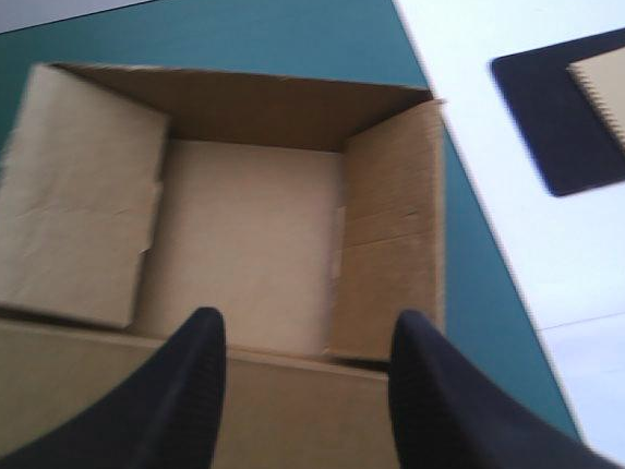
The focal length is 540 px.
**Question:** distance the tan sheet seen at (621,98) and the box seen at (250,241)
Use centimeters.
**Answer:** 34.9

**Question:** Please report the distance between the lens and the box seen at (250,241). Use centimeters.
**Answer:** 44.7

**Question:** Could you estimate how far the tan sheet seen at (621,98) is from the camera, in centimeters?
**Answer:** 47.9

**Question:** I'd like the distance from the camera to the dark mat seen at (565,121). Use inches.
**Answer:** 18.7

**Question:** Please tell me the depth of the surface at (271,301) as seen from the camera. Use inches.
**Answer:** 17.0

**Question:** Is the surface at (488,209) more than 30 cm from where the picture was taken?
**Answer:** Yes.

